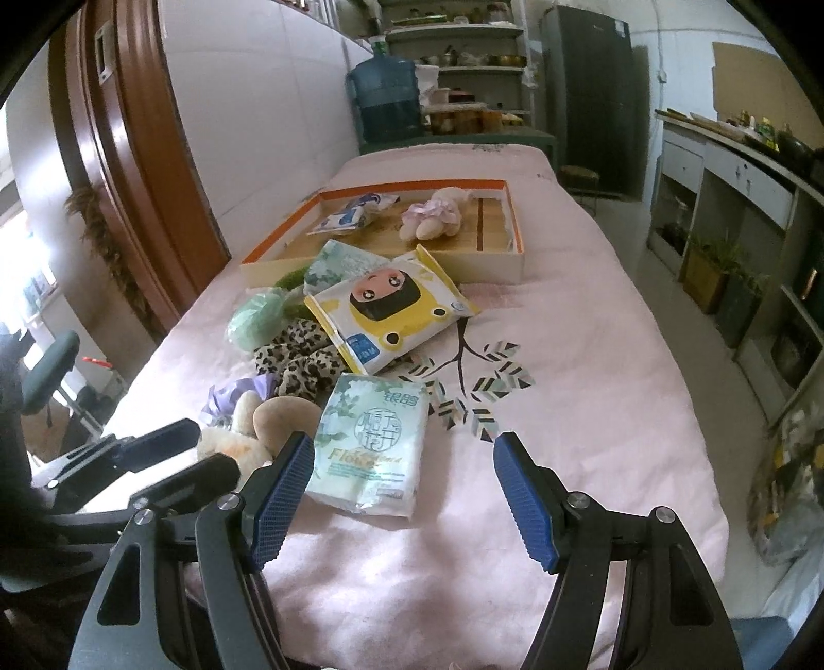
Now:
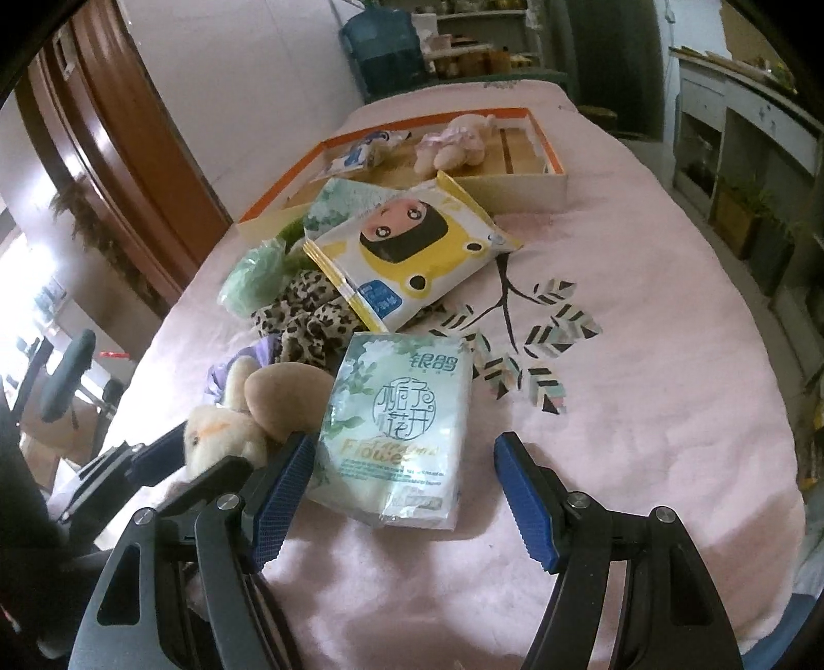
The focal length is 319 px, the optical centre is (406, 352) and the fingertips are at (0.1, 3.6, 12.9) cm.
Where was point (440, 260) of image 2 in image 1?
[412, 321]
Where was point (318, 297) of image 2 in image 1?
[313, 343]
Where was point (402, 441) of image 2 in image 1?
[375, 452]
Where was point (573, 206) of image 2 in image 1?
[529, 279]
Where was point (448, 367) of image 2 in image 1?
[411, 403]
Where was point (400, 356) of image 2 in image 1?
[377, 392]
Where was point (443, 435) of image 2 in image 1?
[405, 449]
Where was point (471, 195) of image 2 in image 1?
[442, 267]
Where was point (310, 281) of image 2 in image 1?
[307, 329]
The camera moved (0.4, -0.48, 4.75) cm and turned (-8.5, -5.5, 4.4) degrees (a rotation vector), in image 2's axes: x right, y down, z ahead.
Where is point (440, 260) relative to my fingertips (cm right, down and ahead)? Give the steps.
Match in image 1: (412, 321)
Lens distortion: too large to triangulate
Estimated depth: about 17.0 cm
Right of the camera: about 1.9 cm
Down from the camera: about -5.1 cm
Offset = (right, down, depth) - fingertips = (1.9, -5.1, 17.0) - (0.1, 3.6, 12.9) = (1.8, -8.7, 4.1) cm
Between the fingers? no
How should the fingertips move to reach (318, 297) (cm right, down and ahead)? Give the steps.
Match in image 1: (313, 343)
Lens distortion: small
With the camera's turn undone = (313, 343) rotated by (8.5, 5.5, -4.4) degrees = (342, 302)
Disparity in x = 342 - 318 = 24 px
Pixels from centre = 342 - 406 = -64 px
Depth = (focal length * move right - pixels from centre * move ahead) / disparity = (319 * 0.4 - (-64) * 4.75) / 24 = (127.6 - (-304)) / 24 = 431.6 / 24 = 18.0 cm
Right of the camera: about -5.2 cm
Down from the camera: about -3.2 cm
Offset = (right, down, depth) - fingertips = (-5.2, -3.2, 18.0) - (0.1, 3.6, 12.9) = (-5.3, -6.8, 5.1) cm
Between the fingers? no
